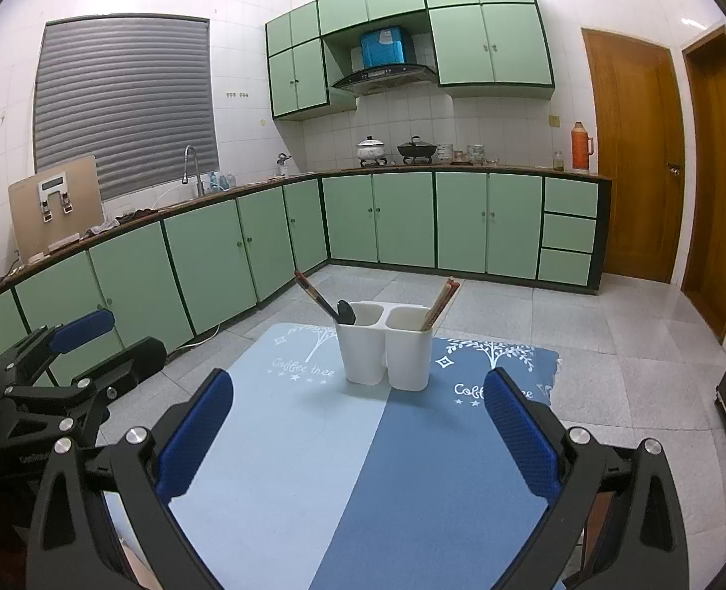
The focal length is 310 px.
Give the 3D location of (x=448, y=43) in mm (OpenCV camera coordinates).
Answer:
(583, -1668, 1465)

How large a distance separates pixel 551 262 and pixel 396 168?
1.23 metres

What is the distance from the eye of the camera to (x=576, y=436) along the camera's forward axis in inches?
2.62

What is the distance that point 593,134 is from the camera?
1570 mm

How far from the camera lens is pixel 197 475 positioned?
13.07 inches

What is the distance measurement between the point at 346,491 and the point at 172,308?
148.6 cm

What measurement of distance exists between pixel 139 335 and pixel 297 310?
38.72 inches

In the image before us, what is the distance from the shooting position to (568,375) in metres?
1.09

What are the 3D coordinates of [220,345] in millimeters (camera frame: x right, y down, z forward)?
(-803, 287, 1579)

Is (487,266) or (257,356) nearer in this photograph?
(257,356)

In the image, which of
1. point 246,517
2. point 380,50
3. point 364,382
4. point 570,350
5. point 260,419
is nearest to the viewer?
point 246,517

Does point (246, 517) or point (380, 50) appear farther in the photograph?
point (380, 50)

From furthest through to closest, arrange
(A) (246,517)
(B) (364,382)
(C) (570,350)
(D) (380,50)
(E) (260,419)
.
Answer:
1. (D) (380,50)
2. (C) (570,350)
3. (B) (364,382)
4. (E) (260,419)
5. (A) (246,517)

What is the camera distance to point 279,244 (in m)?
2.04

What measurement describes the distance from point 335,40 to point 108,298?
251.5 cm

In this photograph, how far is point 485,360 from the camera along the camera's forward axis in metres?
0.52

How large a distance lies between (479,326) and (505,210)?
2.605 ft

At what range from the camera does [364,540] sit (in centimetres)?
25.6

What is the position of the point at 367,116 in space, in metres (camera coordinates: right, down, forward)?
(0.045, -1.604, 2.414)

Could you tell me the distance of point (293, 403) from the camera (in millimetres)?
472

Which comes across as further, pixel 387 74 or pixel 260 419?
pixel 387 74

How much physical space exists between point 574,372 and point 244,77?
309.5 centimetres

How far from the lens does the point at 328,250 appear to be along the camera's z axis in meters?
2.59
